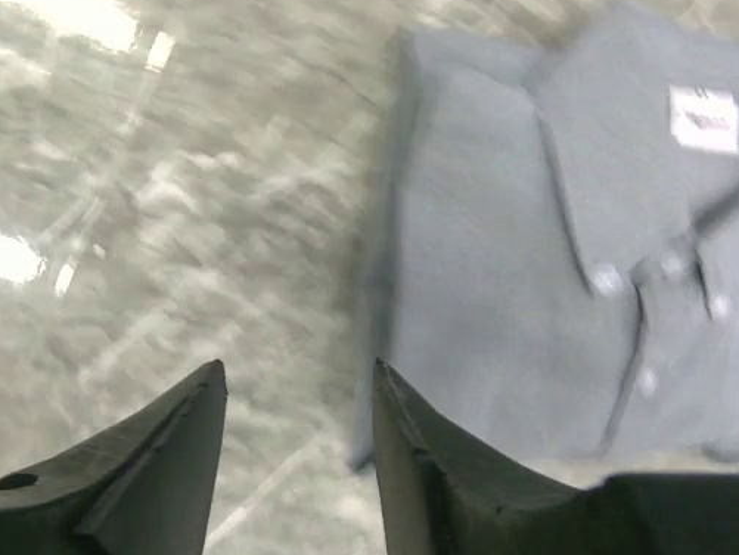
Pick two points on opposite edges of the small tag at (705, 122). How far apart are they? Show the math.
True size ≈ 2.9 cm
Endpoints: (705, 89), (705, 151)
Size in the image = 151 − 89 = 62 px
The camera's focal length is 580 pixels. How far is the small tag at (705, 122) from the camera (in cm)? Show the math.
Depth = focal length × true size / size in the image = 580 × 2.9 / 62 = 27.1 cm
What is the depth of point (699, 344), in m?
0.285
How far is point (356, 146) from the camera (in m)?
0.253
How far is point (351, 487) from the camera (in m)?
0.310
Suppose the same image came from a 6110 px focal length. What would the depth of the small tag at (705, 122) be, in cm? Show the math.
Depth = focal length × true size / size in the image = 6110 × 2.9 / 62 = 285.8 cm
